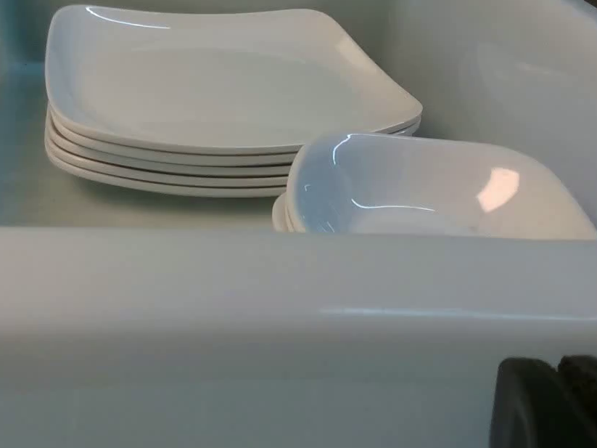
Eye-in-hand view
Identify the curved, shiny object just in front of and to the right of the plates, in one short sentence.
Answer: It is a white bowl.
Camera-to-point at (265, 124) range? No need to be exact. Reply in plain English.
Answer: I'd say 40 cm.
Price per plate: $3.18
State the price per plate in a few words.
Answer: $3.18 per plate
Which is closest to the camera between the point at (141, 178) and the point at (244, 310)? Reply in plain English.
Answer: Closer: the point at (244, 310)
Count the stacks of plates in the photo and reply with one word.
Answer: One
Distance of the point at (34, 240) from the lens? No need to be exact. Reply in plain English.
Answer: It's roughly 13 cm from the lens.
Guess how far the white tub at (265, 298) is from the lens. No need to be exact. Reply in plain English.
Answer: Maybe 13 cm.
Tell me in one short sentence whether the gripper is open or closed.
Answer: The gripper looks closed.
